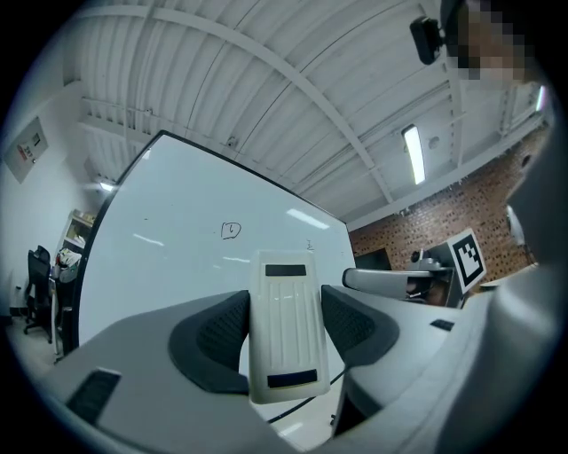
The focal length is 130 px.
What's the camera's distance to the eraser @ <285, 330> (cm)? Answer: About 7.3 cm.
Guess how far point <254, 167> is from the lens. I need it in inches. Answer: About 72.4 in.
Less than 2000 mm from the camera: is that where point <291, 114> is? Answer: Yes.
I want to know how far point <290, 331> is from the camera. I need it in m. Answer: About 0.073 m.
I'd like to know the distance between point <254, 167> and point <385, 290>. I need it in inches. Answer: About 80.3 in.
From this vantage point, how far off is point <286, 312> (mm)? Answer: About 80 mm.
